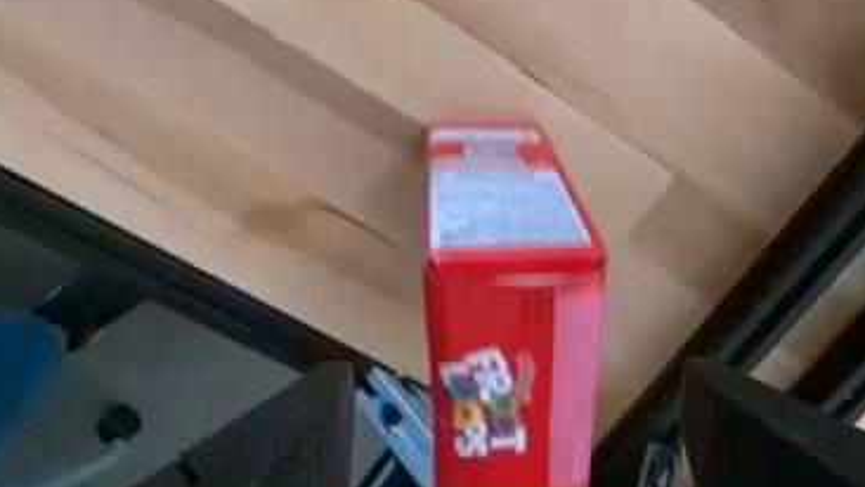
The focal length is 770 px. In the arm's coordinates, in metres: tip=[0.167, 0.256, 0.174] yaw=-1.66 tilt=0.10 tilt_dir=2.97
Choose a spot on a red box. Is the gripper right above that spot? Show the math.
Red box: pixel (516, 268)
Spot straight below the gripper: (488, 80)
Offset right in the image: about 0.002 m
Offset up in the image: about -0.015 m
Image right, in the arm's axes = (cos(yaw), sin(yaw)) = (cos(-1.66), sin(-1.66)) = (-0.089, -0.996)
Image up, in the arm's axes = (-sin(yaw), cos(yaw)) = (0.996, -0.089)
Move = offset right * image right + offset up * image up = 0.002 * (-0.089, -0.996) + (-0.015) * (0.996, -0.089) = (-0.015, -0.001) m
New position = tip + move = (0.167, 0.256) + (-0.015, -0.001) = (0.152, 0.255) m
Length of the move = sqrt((-0.015)^2 + (-0.001)^2) = 0.015 m
Lined up (within 0.02 m)? 0.015 < 0.02, so yes
